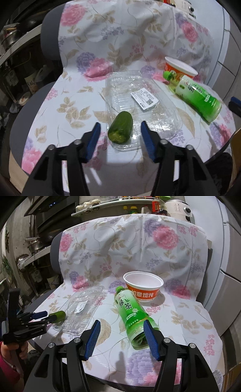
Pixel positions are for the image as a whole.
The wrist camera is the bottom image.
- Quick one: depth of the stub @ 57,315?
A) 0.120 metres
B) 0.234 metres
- B
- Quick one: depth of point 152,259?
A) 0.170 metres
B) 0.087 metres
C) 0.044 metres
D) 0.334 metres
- D
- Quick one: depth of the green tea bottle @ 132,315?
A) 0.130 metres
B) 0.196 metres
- B
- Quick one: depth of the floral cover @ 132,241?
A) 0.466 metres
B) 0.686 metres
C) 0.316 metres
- C
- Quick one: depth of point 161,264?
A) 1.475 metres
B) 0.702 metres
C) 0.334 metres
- C
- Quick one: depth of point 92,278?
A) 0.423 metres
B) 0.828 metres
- A
